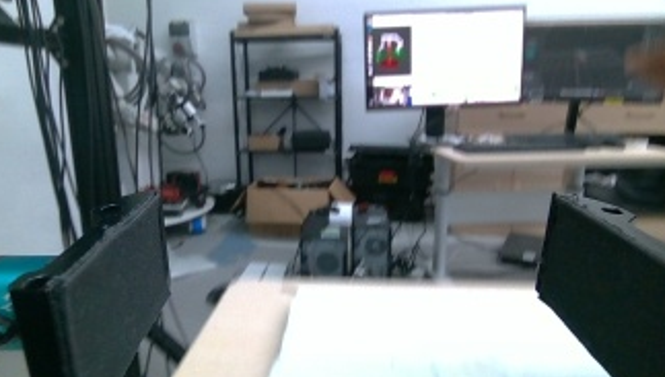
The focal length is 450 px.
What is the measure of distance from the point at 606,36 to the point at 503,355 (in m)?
1.896

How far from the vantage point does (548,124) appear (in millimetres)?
2656

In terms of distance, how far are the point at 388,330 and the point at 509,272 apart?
1994mm

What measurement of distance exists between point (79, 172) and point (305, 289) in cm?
89.5

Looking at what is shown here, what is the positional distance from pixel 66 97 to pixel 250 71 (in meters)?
2.501

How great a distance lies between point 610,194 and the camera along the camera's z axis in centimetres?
282.1

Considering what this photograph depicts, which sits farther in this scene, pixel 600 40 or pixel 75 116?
pixel 600 40

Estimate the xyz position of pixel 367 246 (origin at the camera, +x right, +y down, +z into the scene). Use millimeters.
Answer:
(138, 234, 1821)

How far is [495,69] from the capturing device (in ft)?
5.999

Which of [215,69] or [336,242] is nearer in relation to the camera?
[336,242]

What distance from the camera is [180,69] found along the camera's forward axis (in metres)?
3.328

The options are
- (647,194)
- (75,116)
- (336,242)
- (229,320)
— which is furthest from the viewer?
(647,194)

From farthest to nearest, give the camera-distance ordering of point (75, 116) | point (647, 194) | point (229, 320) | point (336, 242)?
point (647, 194) → point (336, 242) → point (75, 116) → point (229, 320)

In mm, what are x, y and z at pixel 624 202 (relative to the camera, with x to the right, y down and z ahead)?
(1786, 89, 2818)

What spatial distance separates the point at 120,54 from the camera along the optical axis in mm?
2711

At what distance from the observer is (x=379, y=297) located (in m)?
0.529

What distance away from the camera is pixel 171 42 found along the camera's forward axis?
11.333 feet

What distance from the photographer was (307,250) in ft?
5.345

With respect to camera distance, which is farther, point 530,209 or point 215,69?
point 215,69

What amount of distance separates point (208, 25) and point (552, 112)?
8.166 ft

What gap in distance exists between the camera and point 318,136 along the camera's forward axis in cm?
331.4

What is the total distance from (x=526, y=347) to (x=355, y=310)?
0.173 meters

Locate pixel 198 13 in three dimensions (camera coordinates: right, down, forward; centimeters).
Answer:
(-103.5, -134.8, 339.4)
